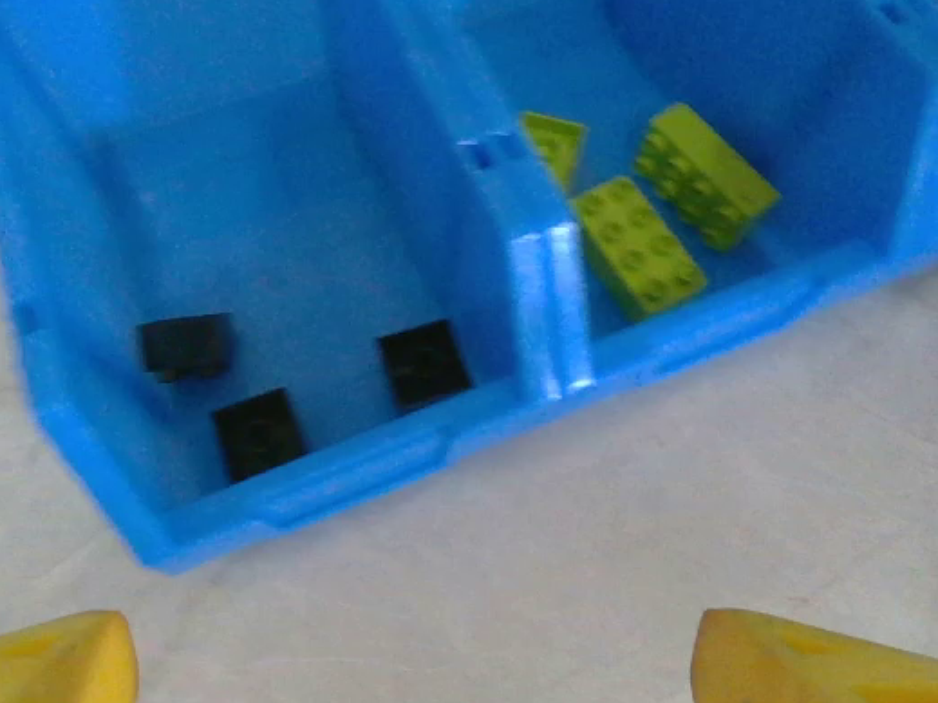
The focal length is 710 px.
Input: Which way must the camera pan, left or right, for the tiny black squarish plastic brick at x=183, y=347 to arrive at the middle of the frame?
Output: left
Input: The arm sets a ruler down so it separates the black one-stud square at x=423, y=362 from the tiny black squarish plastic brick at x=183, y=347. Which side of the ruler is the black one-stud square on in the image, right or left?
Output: right
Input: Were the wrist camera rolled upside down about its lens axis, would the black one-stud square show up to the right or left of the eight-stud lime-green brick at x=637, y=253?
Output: right
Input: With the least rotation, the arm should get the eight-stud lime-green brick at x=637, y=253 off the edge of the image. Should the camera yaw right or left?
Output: left
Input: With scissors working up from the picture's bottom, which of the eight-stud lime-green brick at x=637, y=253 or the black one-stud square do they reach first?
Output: the black one-stud square
